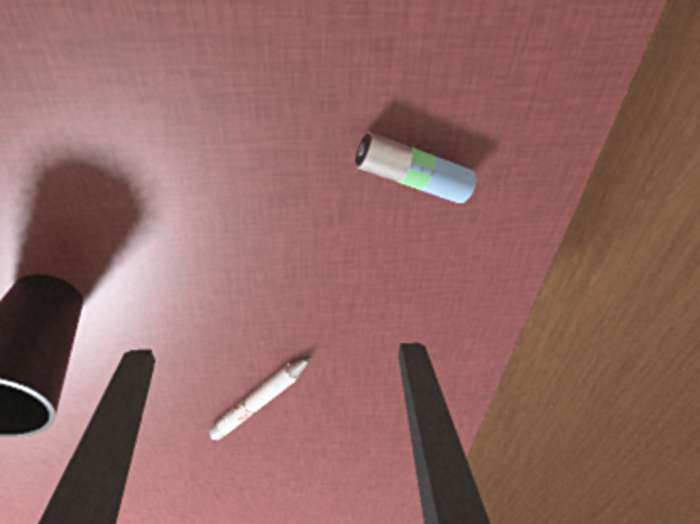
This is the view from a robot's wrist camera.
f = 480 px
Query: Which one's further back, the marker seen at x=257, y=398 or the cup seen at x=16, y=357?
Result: marker
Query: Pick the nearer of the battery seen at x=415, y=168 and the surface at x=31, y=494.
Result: battery seen at x=415, y=168
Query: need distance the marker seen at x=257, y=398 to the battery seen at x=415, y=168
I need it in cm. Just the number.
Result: 26
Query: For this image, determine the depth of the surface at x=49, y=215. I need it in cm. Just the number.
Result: 29
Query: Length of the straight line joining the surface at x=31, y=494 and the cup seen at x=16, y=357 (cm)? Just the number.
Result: 38
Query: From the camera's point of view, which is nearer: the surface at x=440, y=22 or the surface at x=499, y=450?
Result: surface at x=440, y=22
